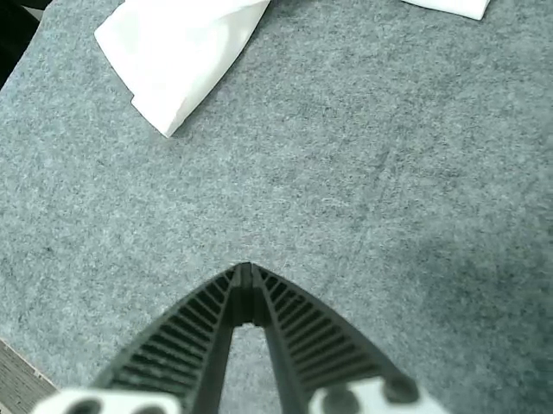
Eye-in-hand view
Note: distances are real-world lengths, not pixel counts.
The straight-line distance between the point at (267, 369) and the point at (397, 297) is 3.5 inches.
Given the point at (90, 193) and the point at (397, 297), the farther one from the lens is the point at (90, 193).
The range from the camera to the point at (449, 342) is 8.5 inches.
